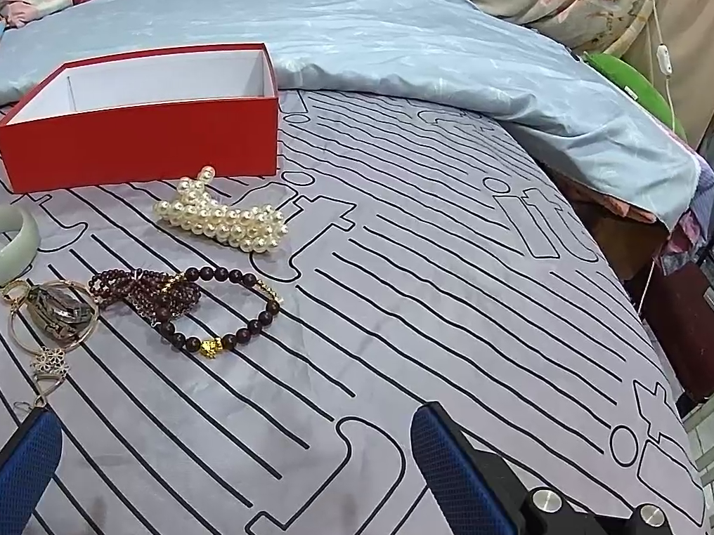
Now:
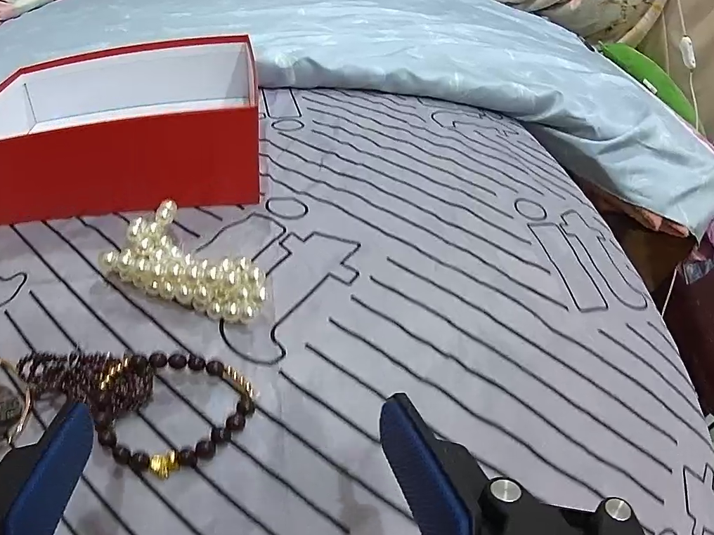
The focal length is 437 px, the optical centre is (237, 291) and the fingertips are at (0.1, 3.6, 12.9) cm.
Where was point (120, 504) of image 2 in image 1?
[177, 378]
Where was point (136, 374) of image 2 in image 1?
[188, 285]
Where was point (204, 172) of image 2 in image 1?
[230, 149]
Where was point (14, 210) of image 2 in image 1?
[69, 177]
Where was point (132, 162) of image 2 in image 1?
[176, 138]
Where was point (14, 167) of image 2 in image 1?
[77, 139]
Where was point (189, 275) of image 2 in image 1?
[227, 217]
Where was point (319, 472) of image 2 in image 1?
[330, 353]
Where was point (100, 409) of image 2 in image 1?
[162, 306]
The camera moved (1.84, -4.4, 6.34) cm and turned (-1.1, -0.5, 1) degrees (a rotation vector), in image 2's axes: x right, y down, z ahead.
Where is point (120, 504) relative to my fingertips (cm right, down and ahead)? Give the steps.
Same point in image 1: (177, 378)
Lens distortion: too large to triangulate
Depth by eye: about 15.3 cm
Right of the camera: about -4.6 cm
Down from the camera: about 8.4 cm
From the fingertips = (right, down, depth) - fingertips = (-4.6, 8.4, 15.3) - (0.1, 3.6, 12.9) = (-4.7, 4.8, 2.4) cm
Between the fingers? no
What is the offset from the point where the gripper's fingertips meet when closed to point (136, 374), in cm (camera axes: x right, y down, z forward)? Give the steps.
Same point in image 1: (188, 285)
Lens distortion: small
Without the rotation = (188, 285) rotated by (1.1, 0.5, -1) degrees = (192, 277)
Disparity in y = 277 - 374 = -97 px
Pixels from centre = 277 - 291 = -14 px
Depth = (focal length * move down - pixels from centre * move ahead) / disparity = (437 * (-4.4) - (-14) * 6.34) / (-97) = (-1922.8 - (-88.76)) / (-97) = -1834.04 / (-97) = 18.9 cm
Right of the camera: about -4.5 cm
Down from the camera: about 3.7 cm
From the fingertips = (right, down, depth) - fingertips = (-4.5, 3.7, 18.9) - (0.1, 3.6, 12.9) = (-4.6, 0.1, 6.0) cm
Between the fingers? no
